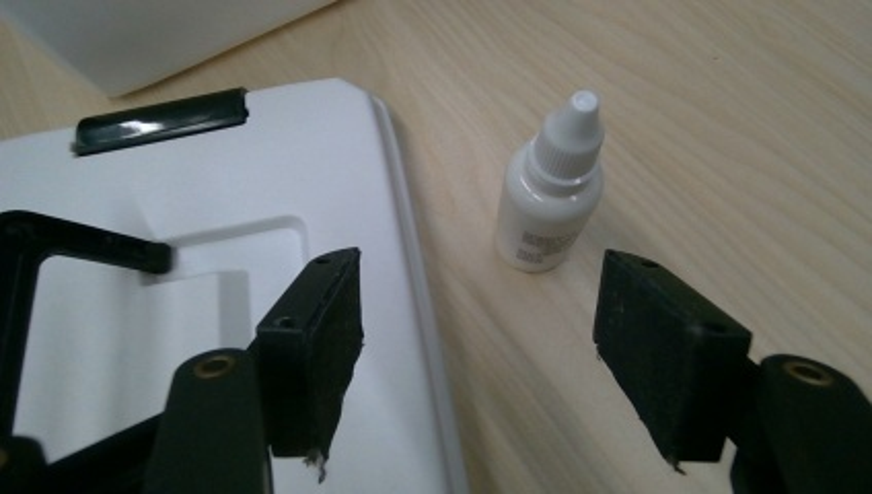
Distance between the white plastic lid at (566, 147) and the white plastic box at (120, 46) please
20 cm
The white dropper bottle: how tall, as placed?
9 cm
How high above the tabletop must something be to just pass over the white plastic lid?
9 cm
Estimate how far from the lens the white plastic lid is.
11 cm
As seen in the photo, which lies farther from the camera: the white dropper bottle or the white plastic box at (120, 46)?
the white plastic box
